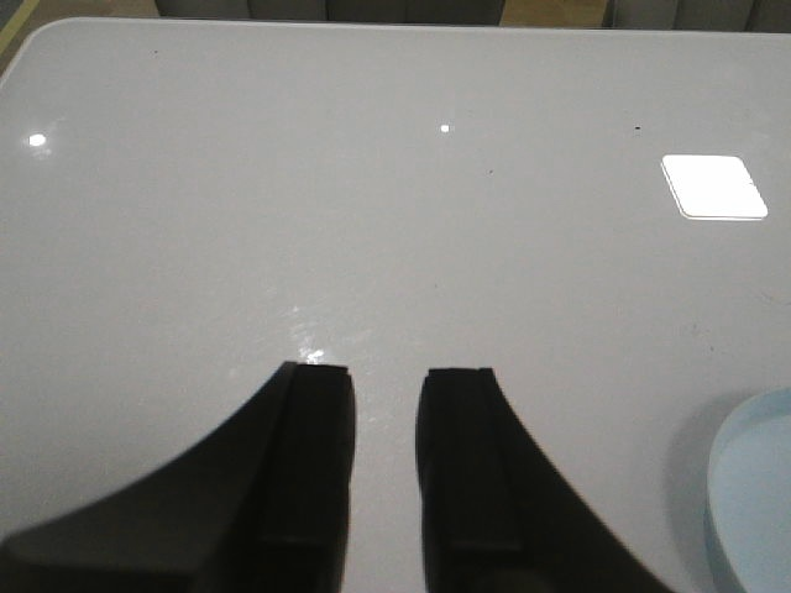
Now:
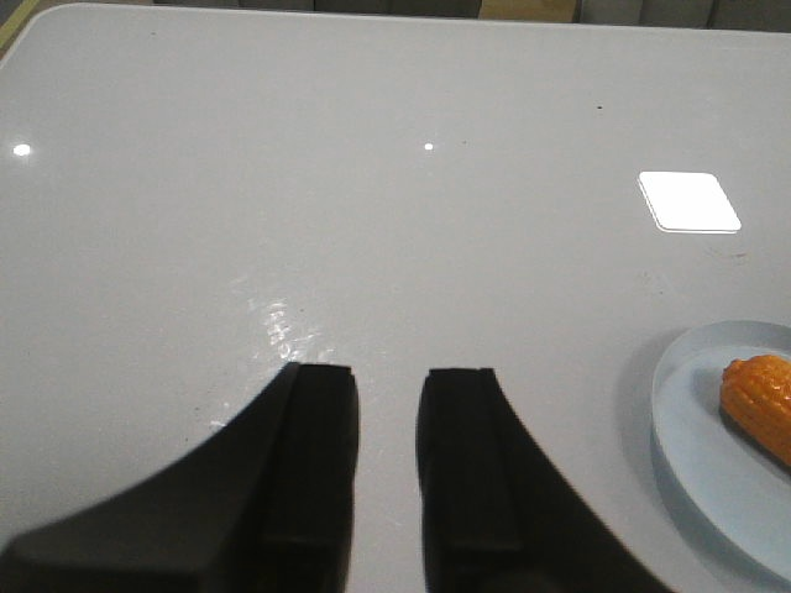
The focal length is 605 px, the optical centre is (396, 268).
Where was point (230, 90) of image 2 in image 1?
[236, 111]
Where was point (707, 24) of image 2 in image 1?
[747, 25]
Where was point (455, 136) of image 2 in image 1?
[475, 161]
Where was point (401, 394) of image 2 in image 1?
hidden
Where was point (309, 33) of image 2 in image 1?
[320, 45]
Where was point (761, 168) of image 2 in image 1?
out of view
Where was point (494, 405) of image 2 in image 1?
on the gripper
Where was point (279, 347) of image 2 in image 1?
hidden
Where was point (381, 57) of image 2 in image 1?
[396, 71]
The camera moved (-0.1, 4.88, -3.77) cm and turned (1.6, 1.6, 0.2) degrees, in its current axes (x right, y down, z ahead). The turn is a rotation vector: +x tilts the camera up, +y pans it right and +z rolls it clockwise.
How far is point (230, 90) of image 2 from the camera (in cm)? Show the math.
Match in image 1: (236, 111)
Lens distortion: small
Without the rotation = (236, 111) rotated by (-1.6, -1.6, -0.2) degrees = (218, 128)
Shift in y = 128 − 90 = 38 px
Pixels from centre = 128 − 268 = -140 px
Depth = (focal length × move down − pixels from centre × move ahead) / shift = (605 × 4.88 − (-140) × (-3.77)) / 38 = (2952.4 − 527.8) / 38 = 2424.6 / 38 = 63.8 cm
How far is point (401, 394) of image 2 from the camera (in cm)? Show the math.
Match in image 1: hidden, so can't triangulate
Depth ≈ 40.6 cm
